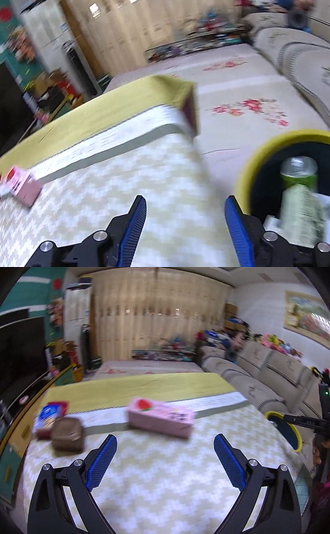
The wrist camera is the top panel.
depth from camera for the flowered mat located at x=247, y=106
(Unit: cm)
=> 107.5 centimetres
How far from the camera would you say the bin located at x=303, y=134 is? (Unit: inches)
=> 9.0 inches
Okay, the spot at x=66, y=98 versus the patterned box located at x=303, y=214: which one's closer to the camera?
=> the patterned box located at x=303, y=214
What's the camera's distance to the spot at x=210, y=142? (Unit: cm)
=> 95.2 centimetres
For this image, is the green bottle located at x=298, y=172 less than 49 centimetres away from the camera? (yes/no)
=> yes
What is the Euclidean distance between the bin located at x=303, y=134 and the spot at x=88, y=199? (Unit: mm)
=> 322 millimetres
